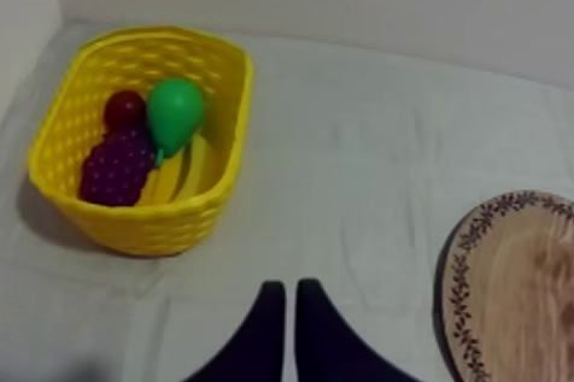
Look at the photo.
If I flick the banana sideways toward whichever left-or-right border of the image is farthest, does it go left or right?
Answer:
right
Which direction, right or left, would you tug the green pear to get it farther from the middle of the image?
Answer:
left
